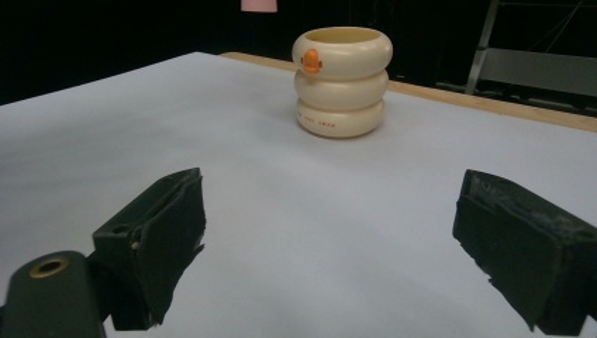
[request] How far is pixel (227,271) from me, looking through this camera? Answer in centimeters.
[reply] Somewhere near 20.3 cm.
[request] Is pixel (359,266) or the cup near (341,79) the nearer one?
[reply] That would be pixel (359,266).
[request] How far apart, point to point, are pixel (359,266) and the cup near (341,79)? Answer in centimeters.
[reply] 17.7 cm
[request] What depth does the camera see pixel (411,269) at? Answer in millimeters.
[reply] Maybe 197 mm.
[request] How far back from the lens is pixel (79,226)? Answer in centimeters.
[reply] I'd estimate 24.4 cm.
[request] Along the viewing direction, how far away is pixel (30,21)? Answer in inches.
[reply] 26.0 in.
